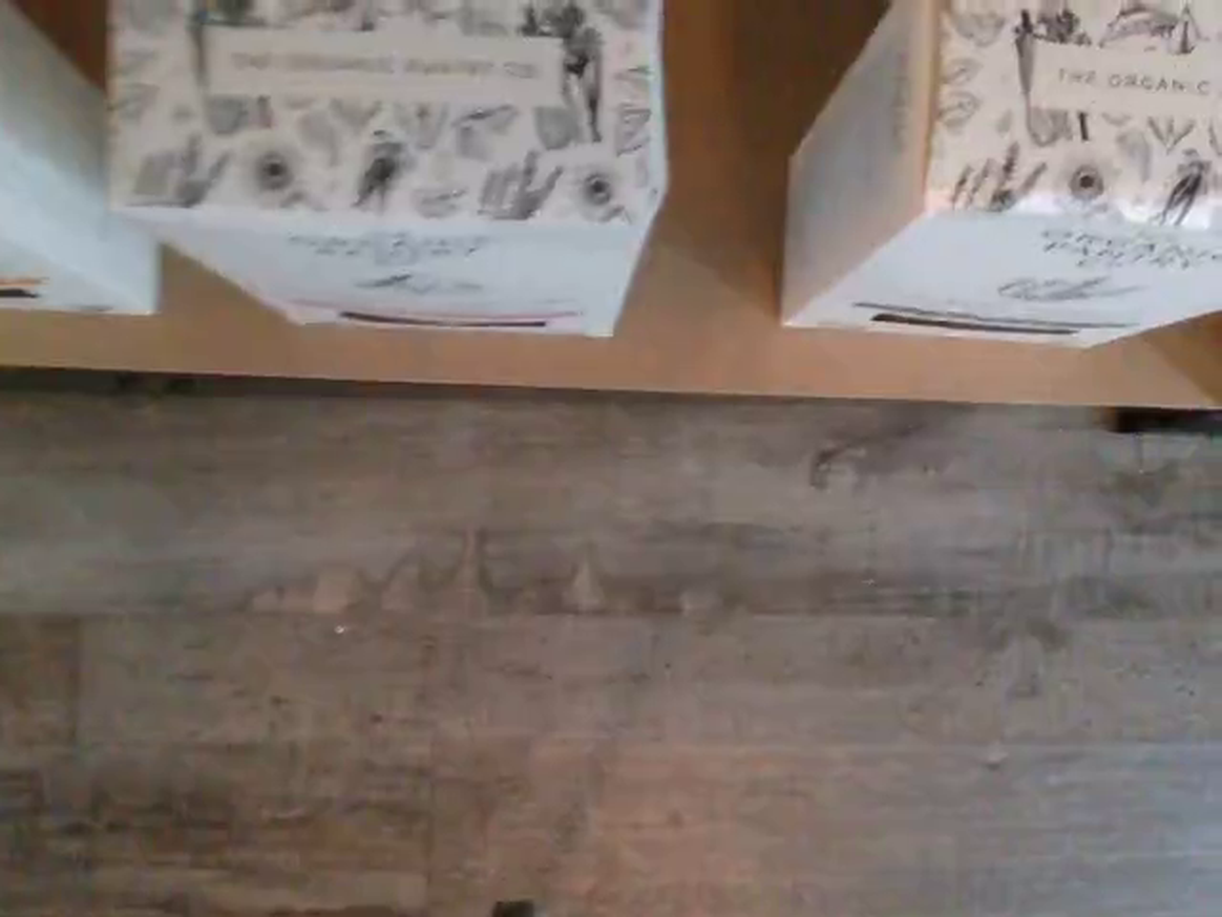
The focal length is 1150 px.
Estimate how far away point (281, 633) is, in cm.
49.6
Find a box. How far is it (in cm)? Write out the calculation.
Location: (384, 163)
Endpoints: (111, 168), (665, 168)
Size in the image = 665 − 111 = 554 px
Physical size ≈ 12.1 cm
Depth = focal length × physical size ÷ size in the image = 1150 × 12.1 ÷ 554 = 25.1 cm
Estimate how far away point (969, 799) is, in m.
0.514
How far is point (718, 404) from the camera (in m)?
0.514
